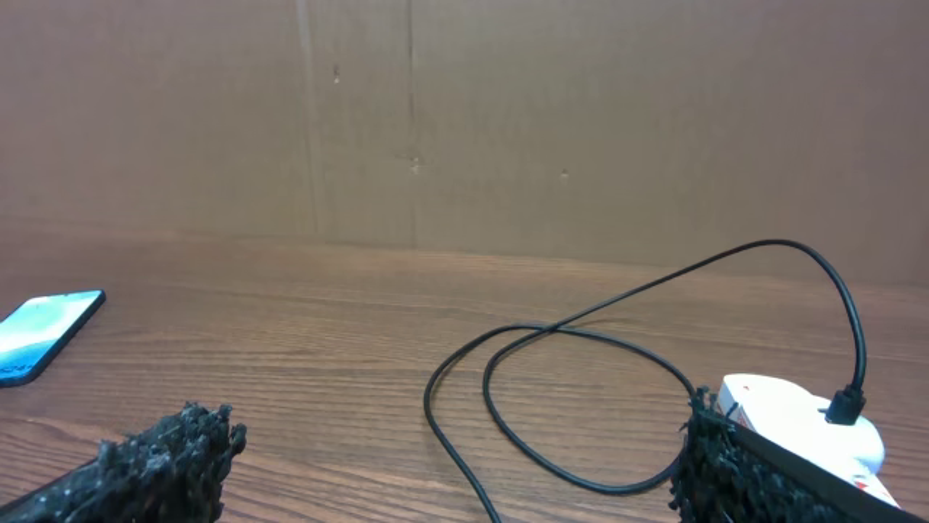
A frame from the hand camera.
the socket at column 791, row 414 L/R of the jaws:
Right.
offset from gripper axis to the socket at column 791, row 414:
Right: 8.0 in, down: 5.3 in.
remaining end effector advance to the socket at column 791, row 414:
6.0 in.
